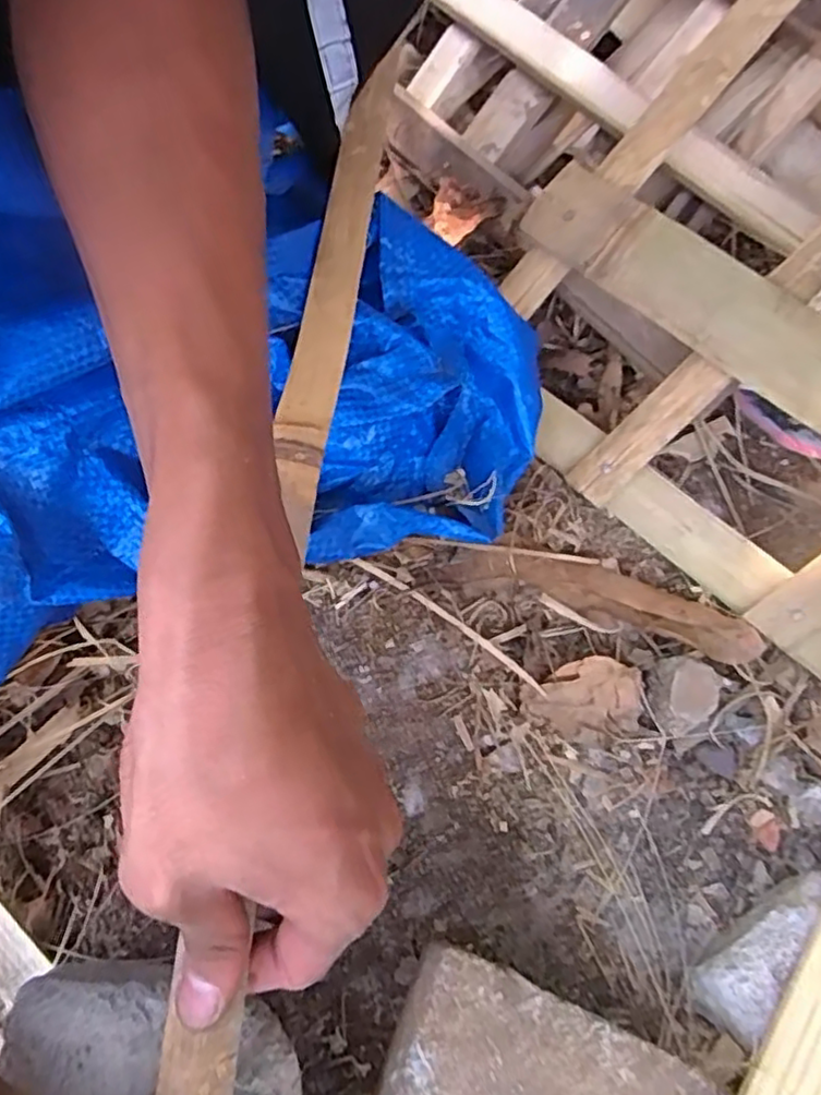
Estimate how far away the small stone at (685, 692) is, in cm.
33.7
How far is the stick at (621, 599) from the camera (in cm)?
36.4
